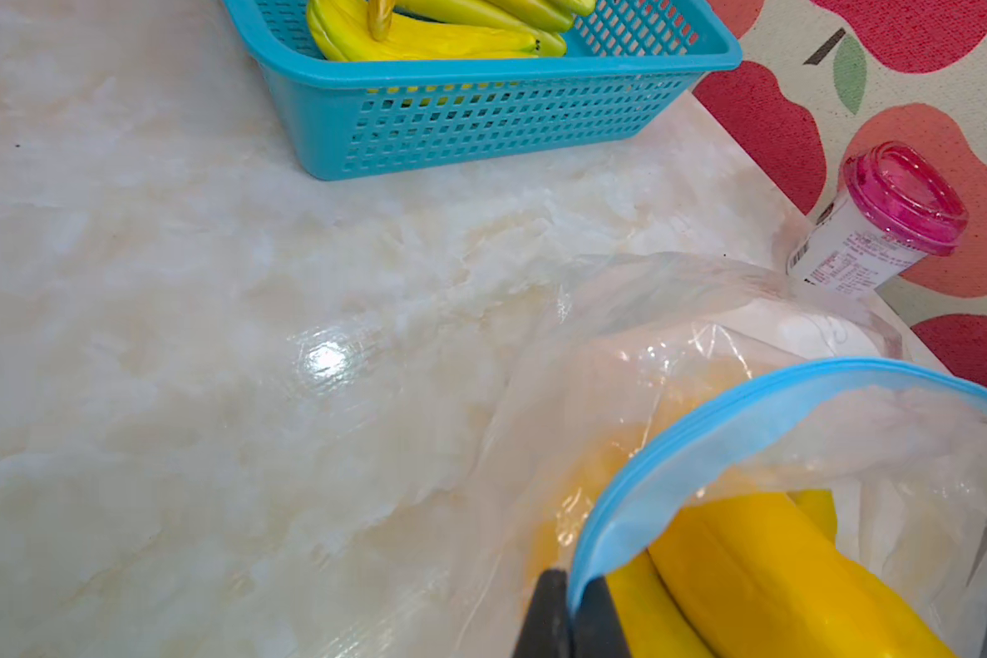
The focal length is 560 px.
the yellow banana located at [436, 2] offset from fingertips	left 10.4 centimeters, up 7.1 centimeters, forward 40.7 centimeters
